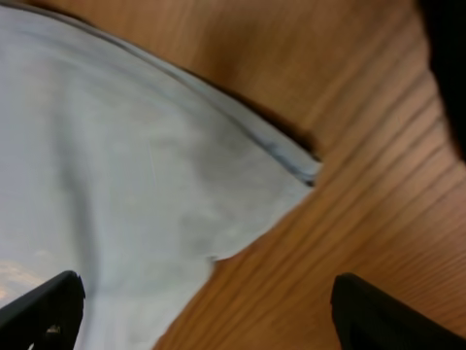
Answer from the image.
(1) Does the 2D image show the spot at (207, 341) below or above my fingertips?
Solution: Below
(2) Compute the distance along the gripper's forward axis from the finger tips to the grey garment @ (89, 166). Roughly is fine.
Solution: Approximately 105 millimeters
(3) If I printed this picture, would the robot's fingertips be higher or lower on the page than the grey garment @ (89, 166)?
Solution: Lower
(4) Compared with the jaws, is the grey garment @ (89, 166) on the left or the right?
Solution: Left
